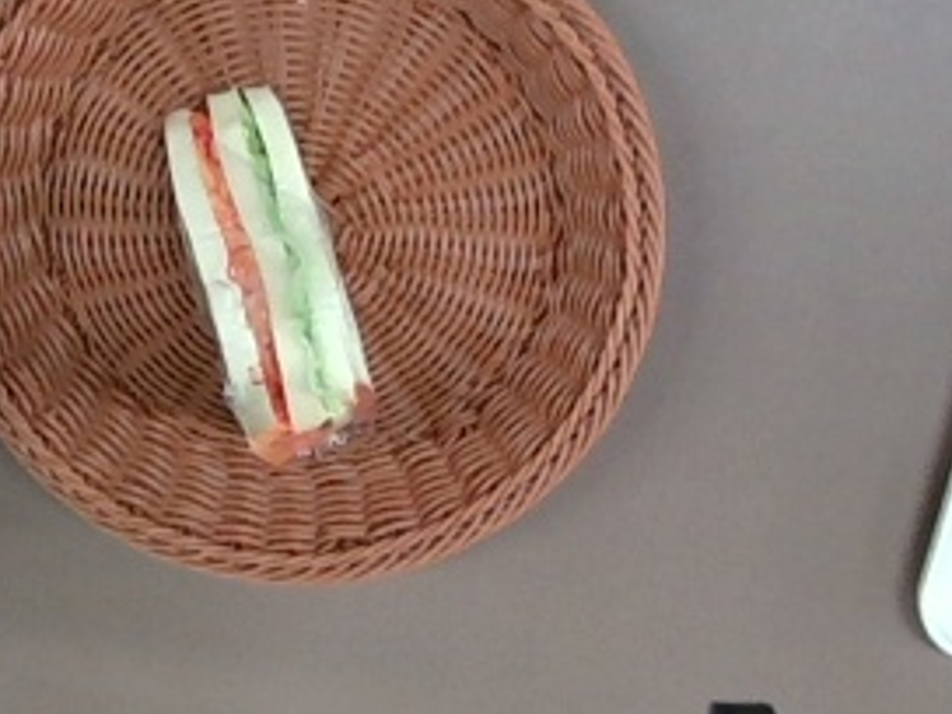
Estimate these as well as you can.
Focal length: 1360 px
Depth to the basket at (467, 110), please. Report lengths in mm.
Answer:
about 567 millimeters
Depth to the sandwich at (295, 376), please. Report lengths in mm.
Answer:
about 486 millimeters
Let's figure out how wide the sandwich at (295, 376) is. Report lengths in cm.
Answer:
about 4.9 centimeters
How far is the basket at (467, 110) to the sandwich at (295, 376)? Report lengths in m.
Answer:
about 0.148 meters
